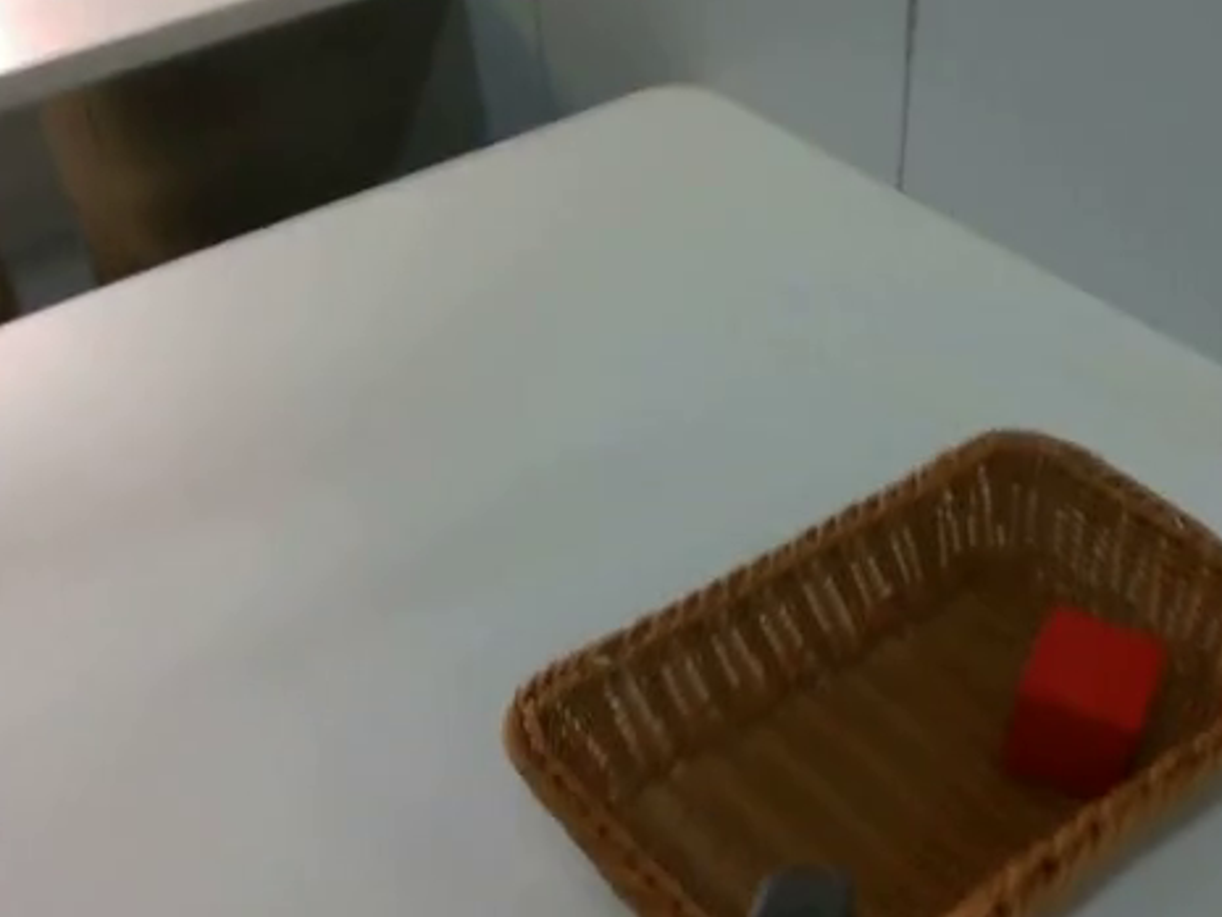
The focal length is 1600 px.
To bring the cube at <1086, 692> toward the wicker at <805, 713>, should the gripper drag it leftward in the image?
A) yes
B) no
A
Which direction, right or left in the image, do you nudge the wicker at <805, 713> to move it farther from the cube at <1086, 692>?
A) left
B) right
A
